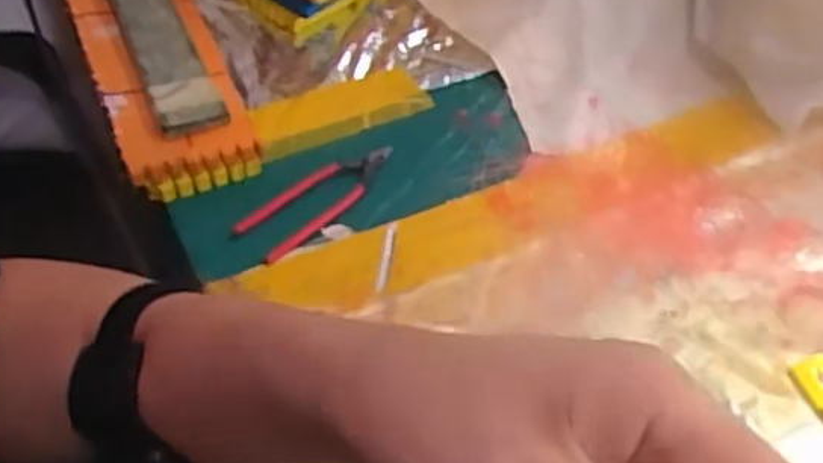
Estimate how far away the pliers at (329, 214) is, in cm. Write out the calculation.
Opposite edges: (230, 236), (391, 150)
Real size parallel to the image plane ≈ 11.1 cm
Size in pixels = √((391 - 230)² + (236 - 150)²) = 183 px
Focal length ≈ 910 px
Distance from the camera = focal length × real size / size in pixels = 910 × 11.1 / 183 = 55.2 cm
